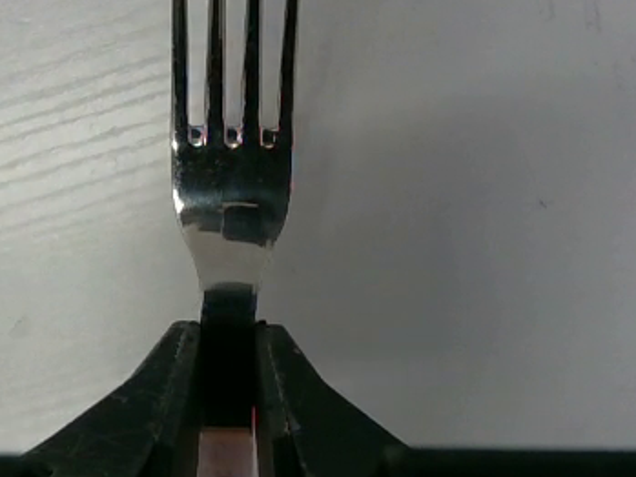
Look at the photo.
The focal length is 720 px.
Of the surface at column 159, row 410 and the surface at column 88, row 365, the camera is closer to the surface at column 159, row 410.
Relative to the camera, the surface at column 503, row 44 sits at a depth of 17 cm.
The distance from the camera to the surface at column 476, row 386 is 18 cm.
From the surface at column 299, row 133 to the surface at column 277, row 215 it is 4 cm.
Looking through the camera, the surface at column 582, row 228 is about 18 cm away.
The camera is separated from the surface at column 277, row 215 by 14 cm.
